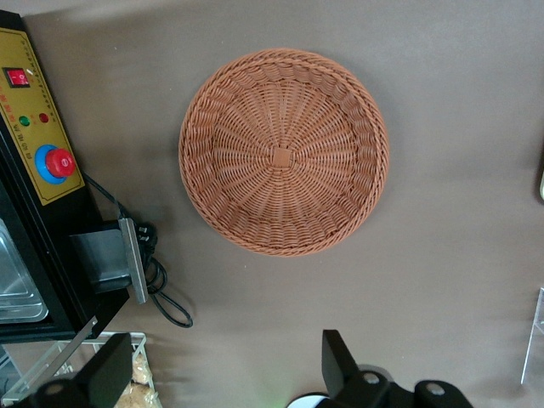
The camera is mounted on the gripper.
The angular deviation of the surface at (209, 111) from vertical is 30 deg.
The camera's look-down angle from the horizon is 68 deg.
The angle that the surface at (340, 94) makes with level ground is 63 deg.
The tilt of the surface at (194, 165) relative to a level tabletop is 59 deg.
